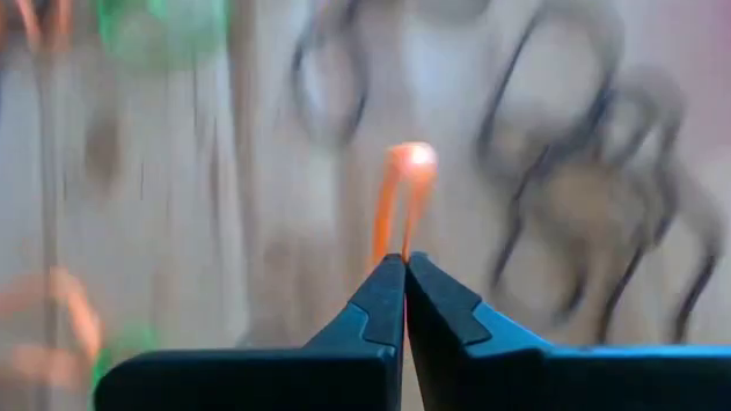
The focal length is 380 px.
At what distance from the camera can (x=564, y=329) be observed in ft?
0.514

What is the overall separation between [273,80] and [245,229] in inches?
2.87

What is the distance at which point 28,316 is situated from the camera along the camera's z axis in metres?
0.172

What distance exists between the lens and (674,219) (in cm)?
16.1

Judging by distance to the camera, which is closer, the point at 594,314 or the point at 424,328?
the point at 424,328

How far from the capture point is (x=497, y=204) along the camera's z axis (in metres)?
0.167

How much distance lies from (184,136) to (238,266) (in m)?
0.068

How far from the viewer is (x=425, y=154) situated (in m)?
0.172

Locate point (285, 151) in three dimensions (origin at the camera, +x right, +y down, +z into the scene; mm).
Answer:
(-37, -25, 177)

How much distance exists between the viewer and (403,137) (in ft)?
0.571

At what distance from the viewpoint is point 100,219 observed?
177 mm

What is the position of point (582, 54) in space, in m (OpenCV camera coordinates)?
(0.102, -0.071, 0.175)

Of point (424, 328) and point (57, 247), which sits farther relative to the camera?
point (57, 247)

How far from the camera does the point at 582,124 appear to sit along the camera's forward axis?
169 mm

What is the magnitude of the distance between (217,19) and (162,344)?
0.516 feet

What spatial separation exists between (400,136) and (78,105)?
0.159 m

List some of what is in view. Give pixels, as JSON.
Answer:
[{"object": "orange rubber band", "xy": [400, 196]}]

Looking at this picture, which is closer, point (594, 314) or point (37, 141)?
point (594, 314)
